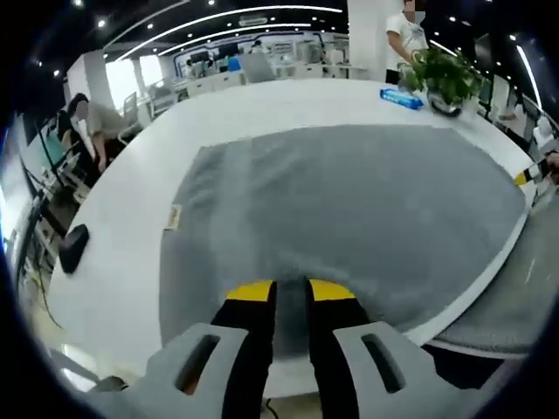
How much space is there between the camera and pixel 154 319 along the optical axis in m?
0.105

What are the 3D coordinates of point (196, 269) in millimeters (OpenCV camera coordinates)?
(-80, 59, 143)

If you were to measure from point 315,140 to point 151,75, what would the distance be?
6.363m

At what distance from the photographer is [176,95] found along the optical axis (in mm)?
1954

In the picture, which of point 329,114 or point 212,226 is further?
point 329,114

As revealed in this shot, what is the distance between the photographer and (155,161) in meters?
0.310

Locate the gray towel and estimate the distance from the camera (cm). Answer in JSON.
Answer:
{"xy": [350, 209], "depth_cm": 18.0}

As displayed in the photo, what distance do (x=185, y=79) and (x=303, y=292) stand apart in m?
5.540

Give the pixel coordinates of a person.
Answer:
(84,131)

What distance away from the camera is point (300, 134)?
0.314m

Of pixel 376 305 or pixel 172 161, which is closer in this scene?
pixel 376 305

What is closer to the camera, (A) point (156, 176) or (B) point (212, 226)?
(B) point (212, 226)

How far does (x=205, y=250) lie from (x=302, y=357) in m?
0.123

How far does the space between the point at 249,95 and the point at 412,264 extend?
73.3cm

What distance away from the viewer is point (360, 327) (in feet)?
0.196

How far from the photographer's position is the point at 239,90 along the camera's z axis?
763mm

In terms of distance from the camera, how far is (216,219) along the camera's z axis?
0.184m

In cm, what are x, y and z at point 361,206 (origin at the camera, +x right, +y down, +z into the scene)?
(7.7, 0.4, 18.3)

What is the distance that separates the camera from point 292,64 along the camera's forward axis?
89.42 inches
